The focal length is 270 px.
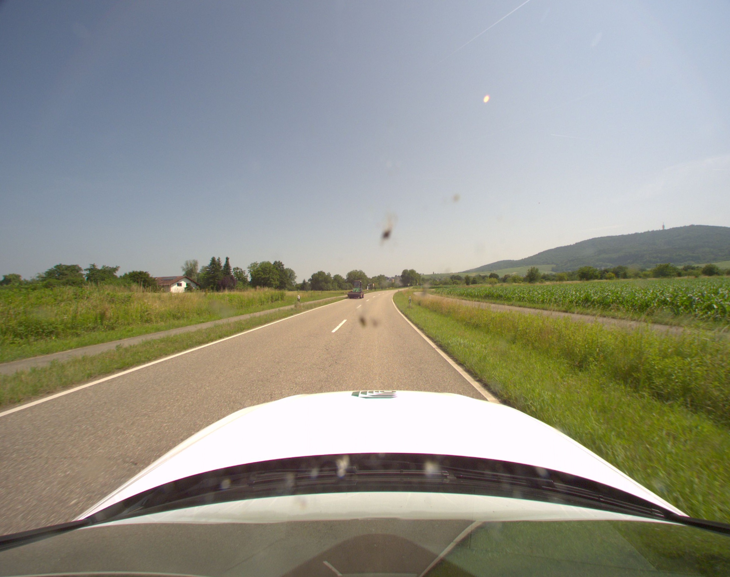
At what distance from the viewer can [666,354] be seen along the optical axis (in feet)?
12.9

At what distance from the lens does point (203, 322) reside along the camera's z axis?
14.5 meters

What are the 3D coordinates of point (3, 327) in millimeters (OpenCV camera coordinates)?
(-11001, 1214, 8197)

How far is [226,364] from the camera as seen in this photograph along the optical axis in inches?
220

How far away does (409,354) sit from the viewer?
21.3ft

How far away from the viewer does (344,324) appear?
12.2 m

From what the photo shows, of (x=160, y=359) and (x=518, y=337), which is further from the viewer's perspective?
(x=518, y=337)

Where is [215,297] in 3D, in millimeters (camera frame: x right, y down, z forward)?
(-11471, 762, 20274)

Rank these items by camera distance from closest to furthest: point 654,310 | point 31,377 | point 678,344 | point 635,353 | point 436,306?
point 678,344 → point 635,353 → point 31,377 → point 654,310 → point 436,306

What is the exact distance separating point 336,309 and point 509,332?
14427 millimetres

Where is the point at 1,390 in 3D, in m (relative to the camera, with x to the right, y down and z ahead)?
(-5.26, 1.45, 3.89)

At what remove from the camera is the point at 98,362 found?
17.3 feet

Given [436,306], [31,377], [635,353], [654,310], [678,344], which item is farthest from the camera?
[436,306]

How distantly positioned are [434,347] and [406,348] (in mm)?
721

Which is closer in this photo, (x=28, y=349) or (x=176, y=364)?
(x=176, y=364)

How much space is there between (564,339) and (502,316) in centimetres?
356

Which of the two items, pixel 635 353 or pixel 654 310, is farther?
pixel 654 310

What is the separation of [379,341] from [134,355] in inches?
230

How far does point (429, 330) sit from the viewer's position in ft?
30.2

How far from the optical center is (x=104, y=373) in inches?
191

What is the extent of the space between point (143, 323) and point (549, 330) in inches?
632

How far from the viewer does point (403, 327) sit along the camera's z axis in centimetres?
1130

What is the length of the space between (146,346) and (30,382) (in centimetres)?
328
